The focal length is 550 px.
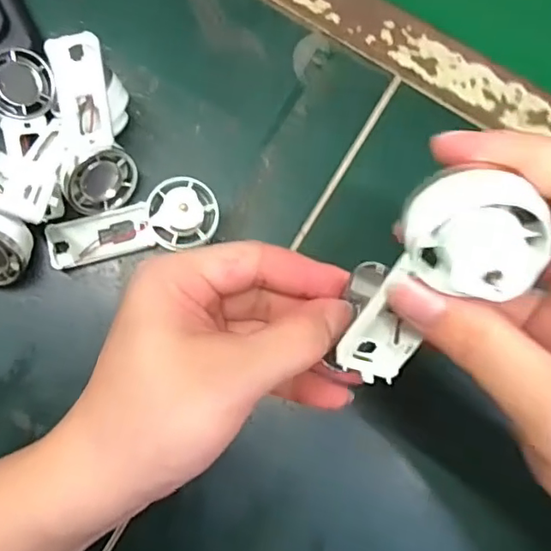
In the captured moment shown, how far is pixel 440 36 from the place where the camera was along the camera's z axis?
1.148 ft

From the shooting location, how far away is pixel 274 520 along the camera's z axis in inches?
12.11

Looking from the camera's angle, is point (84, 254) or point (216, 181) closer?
point (84, 254)

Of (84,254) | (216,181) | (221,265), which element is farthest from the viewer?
(216,181)

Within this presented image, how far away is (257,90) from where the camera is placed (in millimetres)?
325

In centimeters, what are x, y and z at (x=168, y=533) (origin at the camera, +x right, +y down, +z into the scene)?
(-5.9, 13.4, 30.0)

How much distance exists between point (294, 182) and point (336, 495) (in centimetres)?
17.4

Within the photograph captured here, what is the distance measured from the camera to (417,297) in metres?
0.193

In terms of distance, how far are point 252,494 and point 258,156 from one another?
0.186 m

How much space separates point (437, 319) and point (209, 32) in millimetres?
227

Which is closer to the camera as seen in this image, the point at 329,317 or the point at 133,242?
the point at 329,317

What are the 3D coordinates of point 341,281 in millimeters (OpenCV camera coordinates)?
(26, 1, 238)

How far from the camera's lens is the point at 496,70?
0.350m

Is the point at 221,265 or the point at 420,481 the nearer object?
the point at 221,265

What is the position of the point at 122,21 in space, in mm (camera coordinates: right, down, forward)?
(-92, -154, 309)

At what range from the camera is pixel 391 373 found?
23.0 cm

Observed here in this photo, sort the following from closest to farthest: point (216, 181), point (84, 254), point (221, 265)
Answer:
1. point (221, 265)
2. point (84, 254)
3. point (216, 181)

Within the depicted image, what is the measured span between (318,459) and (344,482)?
19 millimetres

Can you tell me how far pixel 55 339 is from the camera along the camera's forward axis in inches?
11.78

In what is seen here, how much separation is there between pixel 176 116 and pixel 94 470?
0.199m

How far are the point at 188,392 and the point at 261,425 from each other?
0.121 metres

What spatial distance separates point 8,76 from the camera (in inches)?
10.53

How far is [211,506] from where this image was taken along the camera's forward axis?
0.993 feet
